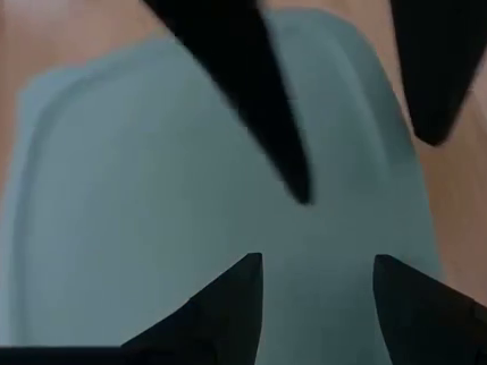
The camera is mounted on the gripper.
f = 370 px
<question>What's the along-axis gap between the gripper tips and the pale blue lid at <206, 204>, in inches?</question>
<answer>3.9in</answer>
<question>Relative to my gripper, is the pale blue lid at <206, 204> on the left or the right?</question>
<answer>left</answer>
